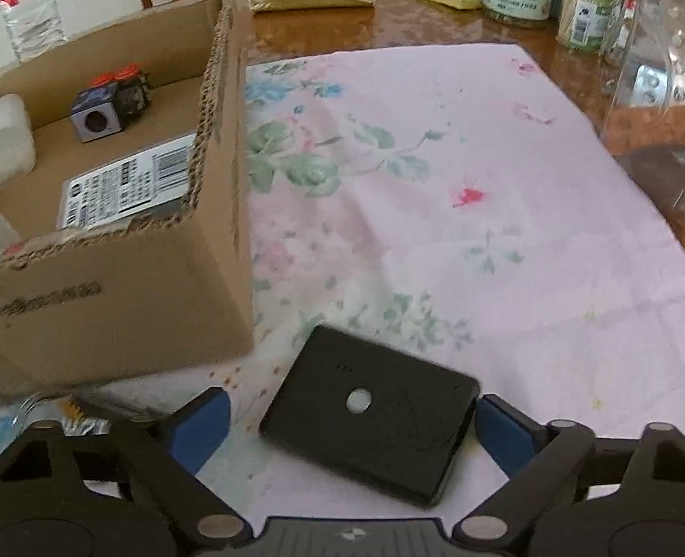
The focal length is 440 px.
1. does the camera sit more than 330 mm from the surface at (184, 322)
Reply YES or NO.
NO
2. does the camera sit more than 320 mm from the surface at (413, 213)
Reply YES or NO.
NO
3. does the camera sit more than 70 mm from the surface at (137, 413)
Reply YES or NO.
YES
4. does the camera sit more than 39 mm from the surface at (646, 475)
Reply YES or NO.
YES
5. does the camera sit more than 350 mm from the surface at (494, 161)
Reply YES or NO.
NO
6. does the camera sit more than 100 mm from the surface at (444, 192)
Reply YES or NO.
YES
